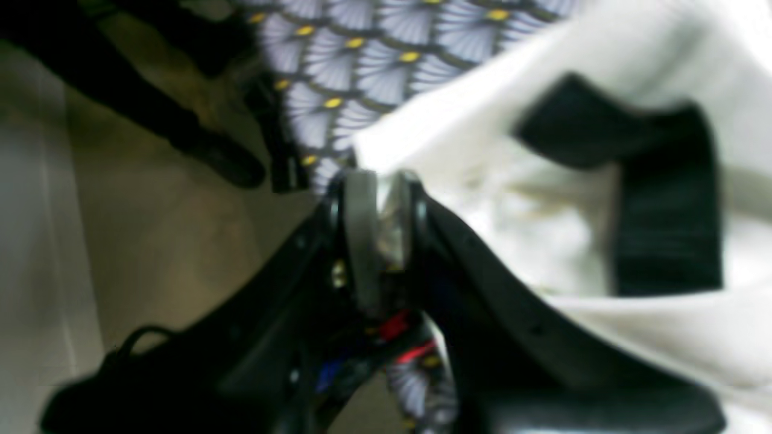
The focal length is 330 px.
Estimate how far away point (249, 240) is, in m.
1.002
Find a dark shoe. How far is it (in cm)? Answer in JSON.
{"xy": [215, 149], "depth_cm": 96.3}
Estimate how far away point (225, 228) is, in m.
1.021
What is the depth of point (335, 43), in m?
0.145
